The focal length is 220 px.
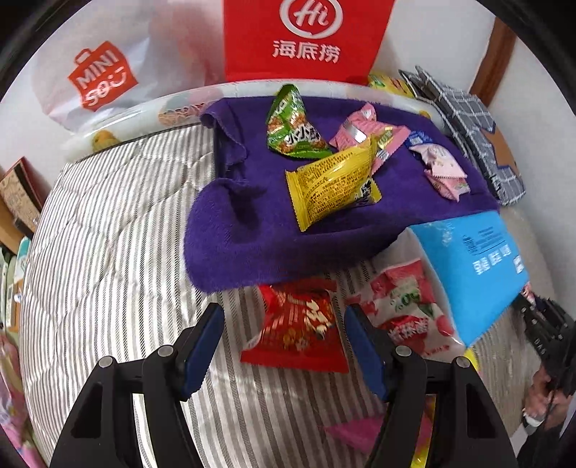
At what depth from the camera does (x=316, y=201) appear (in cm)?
15.1

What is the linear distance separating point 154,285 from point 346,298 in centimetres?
14.2

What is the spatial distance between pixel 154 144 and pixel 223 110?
100 millimetres

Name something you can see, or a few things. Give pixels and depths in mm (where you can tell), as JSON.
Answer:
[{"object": "green packet", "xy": [293, 126], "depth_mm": 186}, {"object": "white Miniso bag", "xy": [97, 76]}, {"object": "blue tissue pack", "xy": [472, 266], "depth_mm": 105}, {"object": "purple towel", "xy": [252, 230]}, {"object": "red snack packet", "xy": [299, 324], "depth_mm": 109}, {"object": "red Hi bag", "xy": [306, 36]}]

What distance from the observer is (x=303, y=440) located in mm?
103

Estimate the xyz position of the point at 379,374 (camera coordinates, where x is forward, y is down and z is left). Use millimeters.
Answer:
(65, 44, -34)

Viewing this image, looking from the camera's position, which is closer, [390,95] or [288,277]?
[288,277]

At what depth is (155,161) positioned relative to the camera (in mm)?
204

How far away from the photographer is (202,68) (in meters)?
0.224

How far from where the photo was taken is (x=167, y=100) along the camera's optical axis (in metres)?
0.193

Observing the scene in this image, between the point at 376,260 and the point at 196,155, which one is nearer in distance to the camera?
the point at 376,260

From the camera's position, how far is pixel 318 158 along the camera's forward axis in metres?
0.207

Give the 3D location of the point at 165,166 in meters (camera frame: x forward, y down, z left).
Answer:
(0.201, -0.090, 0.128)

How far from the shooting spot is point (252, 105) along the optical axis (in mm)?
218

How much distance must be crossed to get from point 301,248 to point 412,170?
20.3 centimetres

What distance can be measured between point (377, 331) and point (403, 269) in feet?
0.158

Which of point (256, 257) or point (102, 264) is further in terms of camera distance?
point (102, 264)

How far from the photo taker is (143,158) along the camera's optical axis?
20.7 cm
